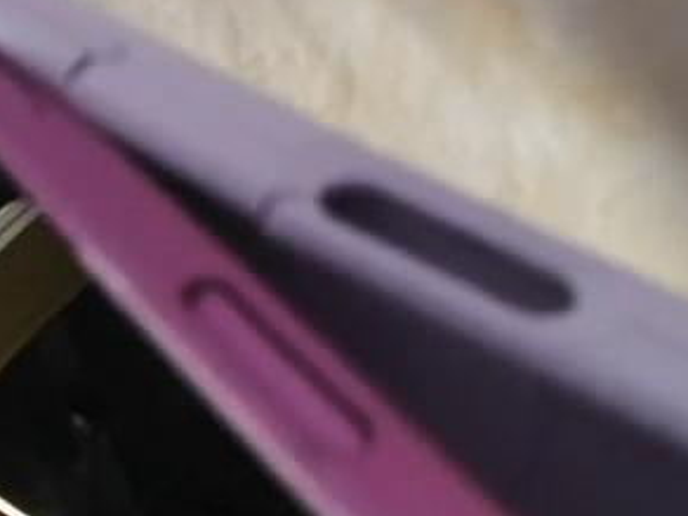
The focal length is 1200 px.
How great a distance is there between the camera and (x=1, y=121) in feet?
0.293

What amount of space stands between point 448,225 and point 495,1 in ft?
0.425

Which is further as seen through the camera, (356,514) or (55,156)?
(55,156)

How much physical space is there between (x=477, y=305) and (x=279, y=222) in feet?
0.048

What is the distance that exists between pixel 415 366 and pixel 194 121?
2.5cm

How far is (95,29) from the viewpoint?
0.095 meters

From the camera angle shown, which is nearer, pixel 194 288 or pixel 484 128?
pixel 194 288

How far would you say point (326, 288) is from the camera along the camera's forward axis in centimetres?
7.9

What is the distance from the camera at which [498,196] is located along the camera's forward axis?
20.6cm

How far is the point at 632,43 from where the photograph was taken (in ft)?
0.542

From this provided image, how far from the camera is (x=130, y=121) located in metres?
0.087

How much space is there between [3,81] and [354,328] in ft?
0.120

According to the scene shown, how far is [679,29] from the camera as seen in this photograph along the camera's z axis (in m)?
0.155

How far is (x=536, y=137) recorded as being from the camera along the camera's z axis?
0.192m

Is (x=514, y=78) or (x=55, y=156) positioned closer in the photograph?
(x=55, y=156)

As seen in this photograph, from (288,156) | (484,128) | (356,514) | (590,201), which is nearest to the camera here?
(356,514)

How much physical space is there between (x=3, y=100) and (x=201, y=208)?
0.020m

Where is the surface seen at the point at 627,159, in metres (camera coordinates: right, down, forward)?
(0.041, -0.014, 0.170)

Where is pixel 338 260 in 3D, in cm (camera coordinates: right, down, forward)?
(0.0, 0.0, 7.8)

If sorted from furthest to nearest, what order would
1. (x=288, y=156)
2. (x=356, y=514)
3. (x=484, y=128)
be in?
(x=484, y=128)
(x=288, y=156)
(x=356, y=514)

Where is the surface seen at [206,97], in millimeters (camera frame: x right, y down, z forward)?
(-10, -12, 89)

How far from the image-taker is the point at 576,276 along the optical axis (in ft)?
0.248

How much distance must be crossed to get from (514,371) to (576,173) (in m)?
0.116
